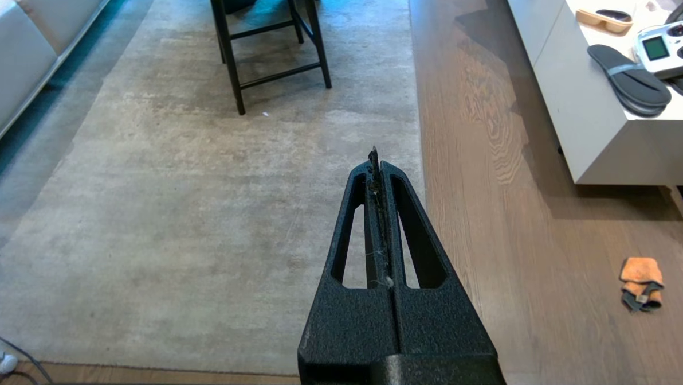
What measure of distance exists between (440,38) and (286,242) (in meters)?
1.294

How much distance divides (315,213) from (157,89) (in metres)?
1.011

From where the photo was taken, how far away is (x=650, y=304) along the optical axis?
104.3 cm

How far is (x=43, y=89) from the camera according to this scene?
67.74 inches

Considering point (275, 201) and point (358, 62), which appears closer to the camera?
point (275, 201)

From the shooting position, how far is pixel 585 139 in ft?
3.708

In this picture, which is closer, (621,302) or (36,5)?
(621,302)

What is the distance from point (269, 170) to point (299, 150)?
0.147 m

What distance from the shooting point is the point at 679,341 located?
100.6 centimetres

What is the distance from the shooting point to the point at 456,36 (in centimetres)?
183.0

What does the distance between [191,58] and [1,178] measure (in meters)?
0.920

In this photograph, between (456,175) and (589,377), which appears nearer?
(589,377)

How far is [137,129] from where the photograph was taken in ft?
5.080

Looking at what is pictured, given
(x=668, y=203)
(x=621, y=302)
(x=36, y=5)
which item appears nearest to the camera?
(x=621, y=302)

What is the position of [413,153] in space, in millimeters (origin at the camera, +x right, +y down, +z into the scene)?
(277, -149, 1421)

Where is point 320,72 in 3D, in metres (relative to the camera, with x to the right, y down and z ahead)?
(-0.097, -0.555, 1.706)

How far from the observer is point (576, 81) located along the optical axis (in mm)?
1184

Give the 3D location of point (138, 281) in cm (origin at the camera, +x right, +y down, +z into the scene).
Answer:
(-65.2, 28.6, 117.9)

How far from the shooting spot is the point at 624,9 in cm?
110.2

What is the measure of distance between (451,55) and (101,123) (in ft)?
5.264

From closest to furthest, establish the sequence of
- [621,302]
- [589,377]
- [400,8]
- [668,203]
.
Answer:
[589,377]
[621,302]
[668,203]
[400,8]

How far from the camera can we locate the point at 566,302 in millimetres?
1079

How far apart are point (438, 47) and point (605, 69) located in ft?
2.916
